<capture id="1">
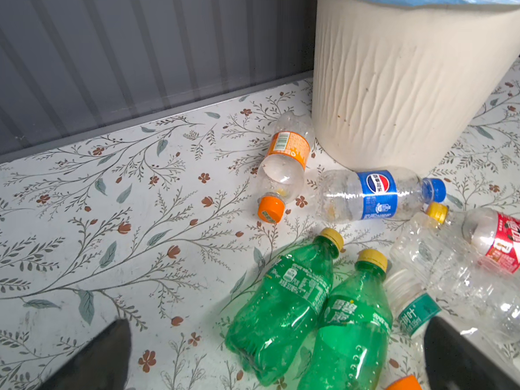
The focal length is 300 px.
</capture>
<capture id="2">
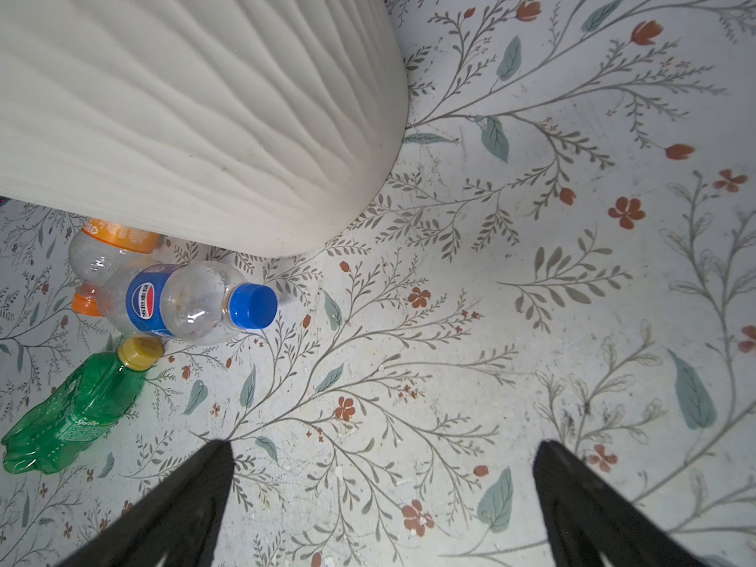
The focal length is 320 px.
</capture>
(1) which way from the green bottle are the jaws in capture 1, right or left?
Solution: left
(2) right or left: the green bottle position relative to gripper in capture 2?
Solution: left
